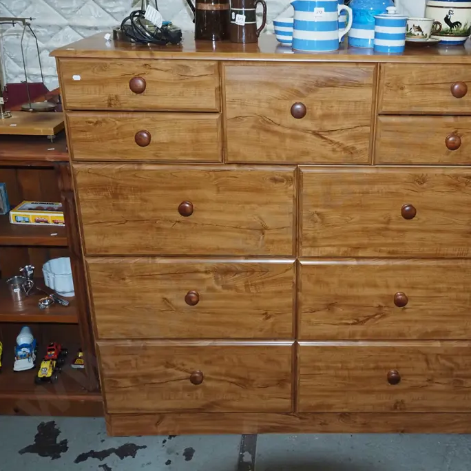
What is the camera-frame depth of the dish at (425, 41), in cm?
166.1
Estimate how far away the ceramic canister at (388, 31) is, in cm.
155.0
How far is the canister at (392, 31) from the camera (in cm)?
155.0
